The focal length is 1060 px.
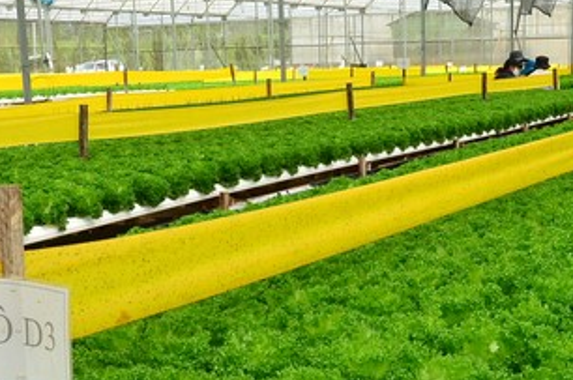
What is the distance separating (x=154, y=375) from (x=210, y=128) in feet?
37.2

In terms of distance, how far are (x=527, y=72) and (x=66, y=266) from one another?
26049mm

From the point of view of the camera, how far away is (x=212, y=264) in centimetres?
502

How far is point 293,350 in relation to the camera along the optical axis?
4.17 metres

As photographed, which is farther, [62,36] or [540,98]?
[62,36]

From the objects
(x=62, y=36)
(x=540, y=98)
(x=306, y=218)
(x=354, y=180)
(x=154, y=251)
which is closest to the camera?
(x=154, y=251)

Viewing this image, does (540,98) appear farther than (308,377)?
Yes

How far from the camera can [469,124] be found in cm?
1621

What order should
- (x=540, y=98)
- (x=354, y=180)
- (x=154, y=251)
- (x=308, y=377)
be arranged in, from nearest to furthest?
(x=308, y=377)
(x=154, y=251)
(x=354, y=180)
(x=540, y=98)

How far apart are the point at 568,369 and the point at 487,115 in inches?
542

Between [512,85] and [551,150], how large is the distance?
667 inches

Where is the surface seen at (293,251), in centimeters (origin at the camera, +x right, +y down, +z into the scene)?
(4, 34, 574)

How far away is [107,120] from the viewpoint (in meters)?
12.7

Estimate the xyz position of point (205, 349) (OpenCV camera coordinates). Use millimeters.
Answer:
(-326, 637, 4228)

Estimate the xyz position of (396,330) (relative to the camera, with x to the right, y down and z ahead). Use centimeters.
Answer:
(46, 58, 438)

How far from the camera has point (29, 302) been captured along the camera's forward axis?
2.74m

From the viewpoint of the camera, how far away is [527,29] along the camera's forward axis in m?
60.4

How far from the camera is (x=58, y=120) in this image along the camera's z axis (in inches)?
466

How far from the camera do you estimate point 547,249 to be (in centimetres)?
614

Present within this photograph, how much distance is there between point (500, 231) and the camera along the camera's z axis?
23.2 ft

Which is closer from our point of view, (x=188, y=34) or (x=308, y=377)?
(x=308, y=377)

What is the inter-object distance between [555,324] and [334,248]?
190cm

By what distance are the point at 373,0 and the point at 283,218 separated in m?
49.1
